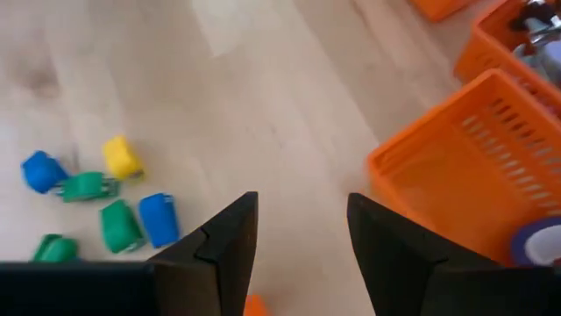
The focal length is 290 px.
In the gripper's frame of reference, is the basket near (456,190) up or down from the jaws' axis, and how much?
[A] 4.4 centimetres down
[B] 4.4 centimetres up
[A] 4.4 centimetres down
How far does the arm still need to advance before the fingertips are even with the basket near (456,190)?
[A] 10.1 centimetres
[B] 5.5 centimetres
[A] 10.1 centimetres
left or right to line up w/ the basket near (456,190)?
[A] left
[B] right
[B] right
